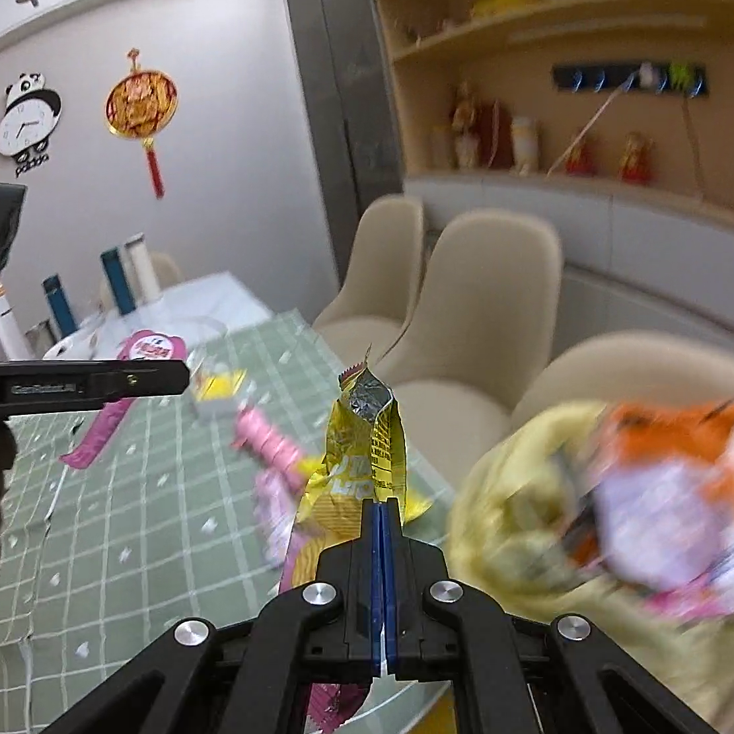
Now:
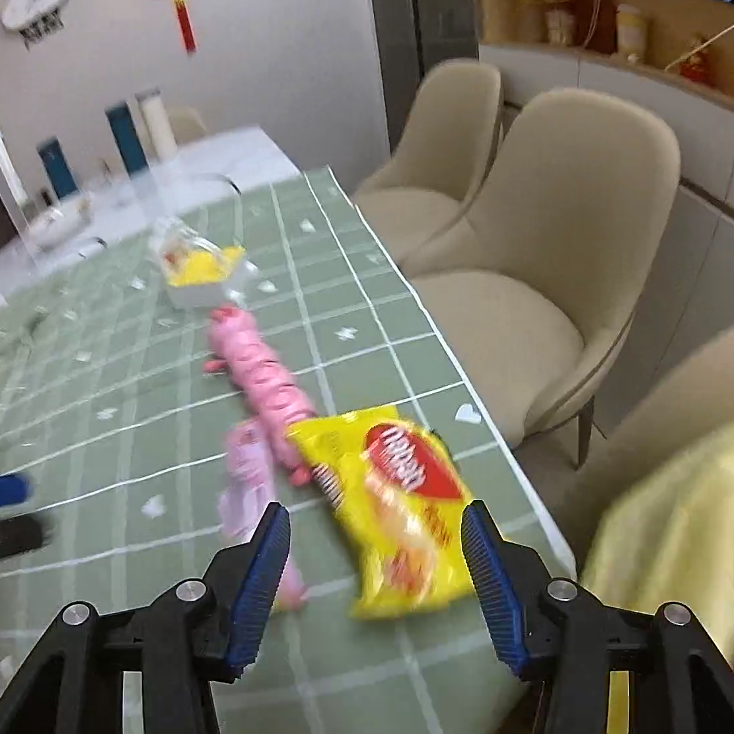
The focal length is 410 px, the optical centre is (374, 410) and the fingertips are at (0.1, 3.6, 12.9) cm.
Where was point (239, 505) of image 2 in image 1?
[268, 511]
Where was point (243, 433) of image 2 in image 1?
[267, 470]
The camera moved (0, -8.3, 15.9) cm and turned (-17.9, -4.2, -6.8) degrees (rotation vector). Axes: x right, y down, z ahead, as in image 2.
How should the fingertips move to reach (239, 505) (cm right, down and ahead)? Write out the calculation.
In image 1: (268, 511)
Lens distortion: small
With the camera's turn undone = (268, 511) rotated by (17.9, 4.2, 6.8) degrees = (298, 370)
Parallax in y = 370 - 505 = -135 px
Pixels from centre = 370 - 410 = -40 px
Depth = (focal length * move down - pixels from centre * move ahead) / parallax = (410 * (-8.3) - (-40) * 15.9) / (-135) = (-3403 - (-636)) / (-135) = -2767 / (-135) = 20.5 cm
Right of the camera ~ -7.2 cm
Down from the camera ~ 5.0 cm
From the fingertips = (right, down, depth) - fingertips = (-7.2, 5.0, 20.5) - (0.1, 3.6, 12.9) = (-7.3, 1.4, 7.6) cm
Between the fingers? no
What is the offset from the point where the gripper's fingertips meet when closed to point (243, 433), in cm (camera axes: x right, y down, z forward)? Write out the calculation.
In image 1: (267, 470)
Lens distortion: small
With the camera's turn undone = (267, 470) rotated by (17.9, 4.2, 6.8) degrees = (299, 330)
Parallax in y = 330 - 433 = -103 px
Pixels from centre = 330 - 410 = -80 px
Depth = (focal length * move down - pixels from centre * move ahead) / parallax = (410 * (-8.3) - (-80) * 15.9) / (-103) = (-3403 - (-1272)) / (-103) = -2131 / (-103) = 20.7 cm
Right of the camera ~ -6.9 cm
Down from the camera ~ 1.2 cm
From the fingertips = (right, down, depth) - fingertips = (-6.9, 1.2, 20.7) - (0.1, 3.6, 12.9) = (-7.0, -2.4, 7.8) cm
Between the fingers? no
